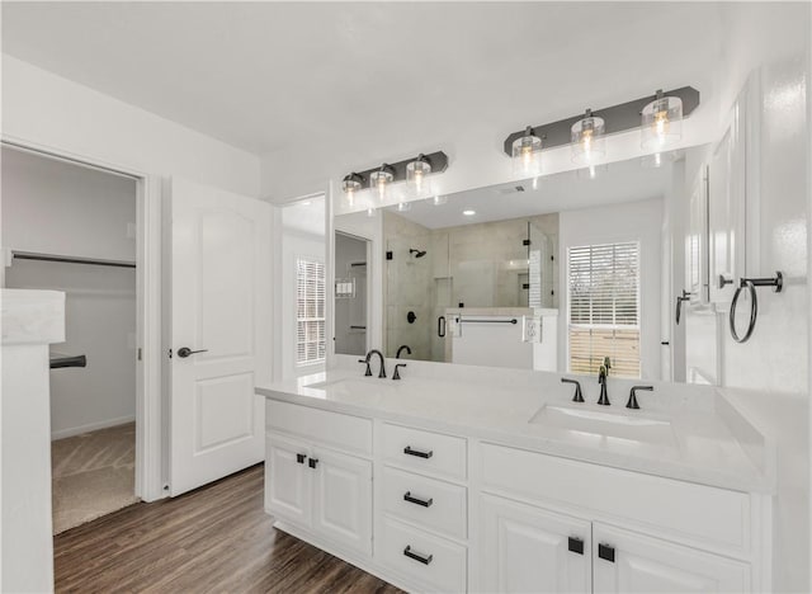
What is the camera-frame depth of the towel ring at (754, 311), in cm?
101.4
